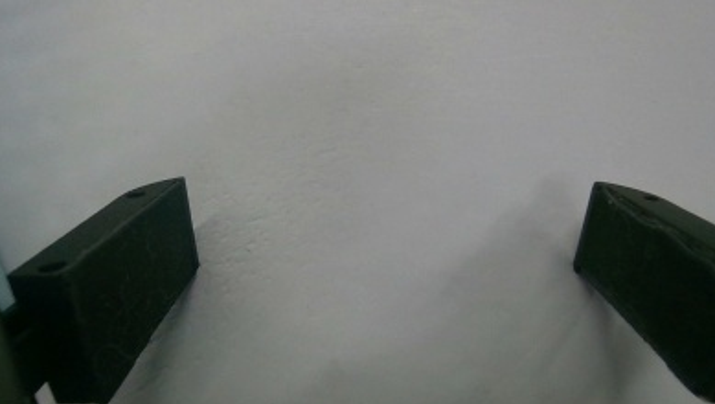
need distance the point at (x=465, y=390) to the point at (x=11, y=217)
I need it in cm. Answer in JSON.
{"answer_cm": 11.7}
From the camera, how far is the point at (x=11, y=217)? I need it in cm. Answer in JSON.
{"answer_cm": 9.9}
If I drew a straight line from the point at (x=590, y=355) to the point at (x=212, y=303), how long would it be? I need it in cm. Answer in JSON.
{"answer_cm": 8.8}
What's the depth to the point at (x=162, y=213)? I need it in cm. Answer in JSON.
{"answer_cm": 7.5}
